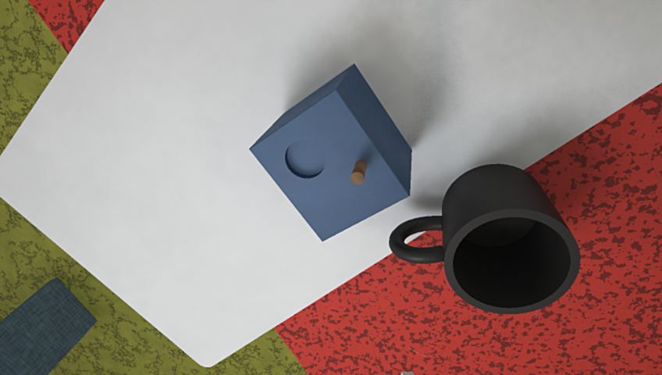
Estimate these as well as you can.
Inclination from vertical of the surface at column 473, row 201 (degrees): 1
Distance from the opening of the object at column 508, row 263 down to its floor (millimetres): 62
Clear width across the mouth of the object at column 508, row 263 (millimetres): 61
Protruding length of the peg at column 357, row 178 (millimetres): 16
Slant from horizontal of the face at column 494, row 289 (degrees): 89
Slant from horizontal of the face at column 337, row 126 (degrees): 0
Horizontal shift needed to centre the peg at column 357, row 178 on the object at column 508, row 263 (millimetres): 100
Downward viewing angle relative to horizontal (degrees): 62
